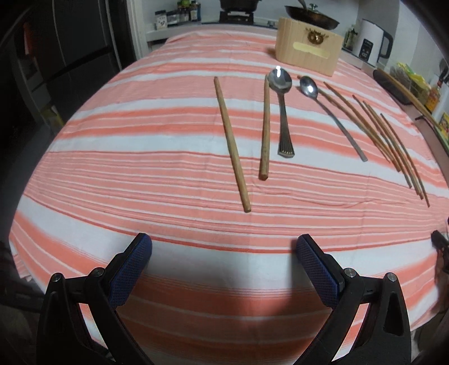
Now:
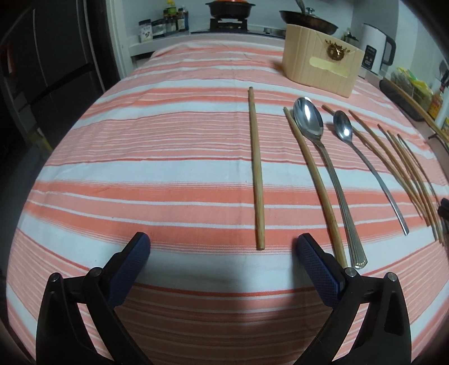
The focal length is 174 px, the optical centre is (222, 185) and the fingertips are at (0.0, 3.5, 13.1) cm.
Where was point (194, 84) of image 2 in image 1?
[198, 61]
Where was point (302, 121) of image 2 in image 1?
[272, 79]
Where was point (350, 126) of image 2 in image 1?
[315, 86]
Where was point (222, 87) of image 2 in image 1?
[220, 63]
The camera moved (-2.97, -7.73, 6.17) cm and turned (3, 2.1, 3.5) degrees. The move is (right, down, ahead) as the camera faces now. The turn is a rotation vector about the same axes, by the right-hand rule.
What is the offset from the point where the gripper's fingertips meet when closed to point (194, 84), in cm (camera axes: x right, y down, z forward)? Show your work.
In image 1: (198, 61)
Lens distortion: too large to triangulate
Estimated depth ≈ 23.1 cm
Right of the camera ≈ -4.3 cm
Down from the camera ≈ -15.4 cm
From the fingertips = (right, down, depth) - fingertips = (-4.3, -15.4, 23.1) - (0.0, 3.5, 13.1) = (-4.3, -18.9, 10.0) cm
Between the fingers? no
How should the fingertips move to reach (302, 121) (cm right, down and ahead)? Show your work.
In image 1: (272, 79)
Lens distortion: large, but it mostly cancels out here
Corrected for the turn = (272, 79) rotated by (-3, -2.1, -3.5) degrees = (258, 89)
Parallax in x = 258 - 302 = -44 px
Pixels from centre = 258 - 222 = 36 px
Depth = (focal length * move right - pixels from centre * move ahead) / parallax = (174 * (-2.97) - 36 * 6.17) / (-44) = (-516.78 - 222.12) / (-44) = -738.9 / (-44) = 16.8 cm
Right of the camera ≈ 8.8 cm
Down from the camera ≈ -7.0 cm
From the fingertips = (right, down, depth) - fingertips = (8.8, -7.0, 16.8) - (0.0, 3.5, 13.1) = (8.8, -10.5, 3.7) cm
Between the fingers? no
